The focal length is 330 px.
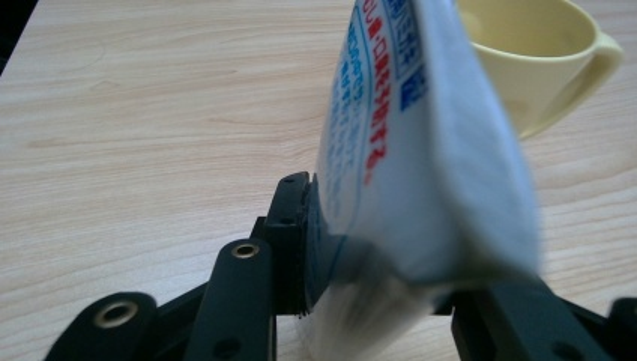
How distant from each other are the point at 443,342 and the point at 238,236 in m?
0.12

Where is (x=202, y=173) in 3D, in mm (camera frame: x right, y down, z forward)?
(-76, -5, 212)

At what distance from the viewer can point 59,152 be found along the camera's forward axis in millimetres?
214

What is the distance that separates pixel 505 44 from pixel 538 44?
0.02 meters

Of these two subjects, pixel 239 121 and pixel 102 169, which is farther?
pixel 239 121

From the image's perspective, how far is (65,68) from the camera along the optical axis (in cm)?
26.6

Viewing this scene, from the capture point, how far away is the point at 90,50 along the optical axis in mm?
284

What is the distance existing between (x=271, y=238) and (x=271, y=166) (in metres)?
0.14

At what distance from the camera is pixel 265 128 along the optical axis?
240 millimetres

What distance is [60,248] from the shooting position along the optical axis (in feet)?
0.57

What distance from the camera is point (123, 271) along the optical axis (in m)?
0.17

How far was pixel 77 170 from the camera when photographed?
20.6 cm

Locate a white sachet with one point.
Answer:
[419, 151]

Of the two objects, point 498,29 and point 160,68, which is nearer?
point 498,29

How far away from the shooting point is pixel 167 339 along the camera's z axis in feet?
0.20

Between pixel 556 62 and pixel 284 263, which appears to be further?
pixel 556 62

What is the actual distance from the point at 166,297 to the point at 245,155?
100mm

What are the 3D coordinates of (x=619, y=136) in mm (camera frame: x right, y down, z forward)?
(242, -36, 260)
